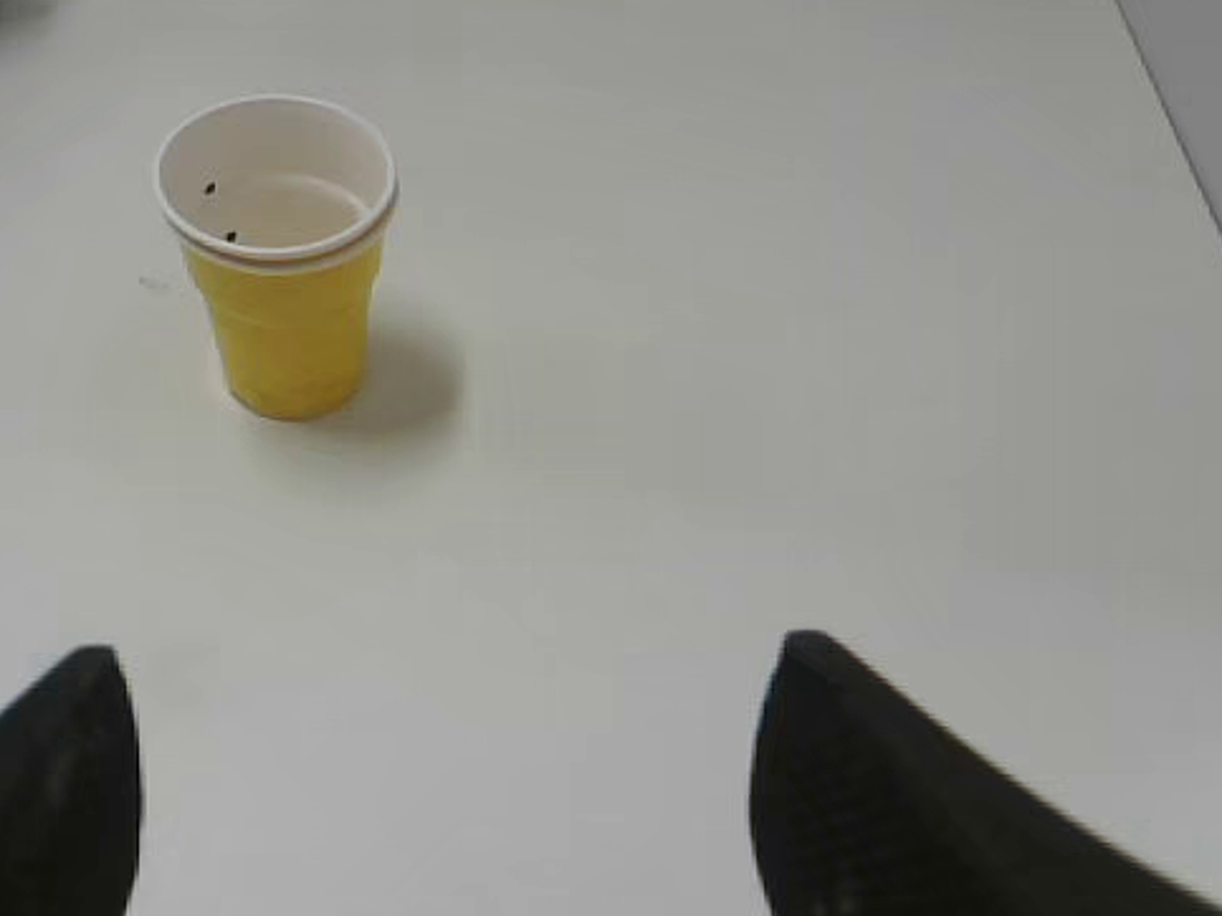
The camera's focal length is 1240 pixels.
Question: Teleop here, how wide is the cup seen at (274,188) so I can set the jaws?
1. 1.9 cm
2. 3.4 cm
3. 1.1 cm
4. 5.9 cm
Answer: 4

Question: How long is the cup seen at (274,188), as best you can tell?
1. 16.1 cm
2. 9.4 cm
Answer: 2

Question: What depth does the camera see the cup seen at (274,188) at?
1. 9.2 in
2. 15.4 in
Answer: 2

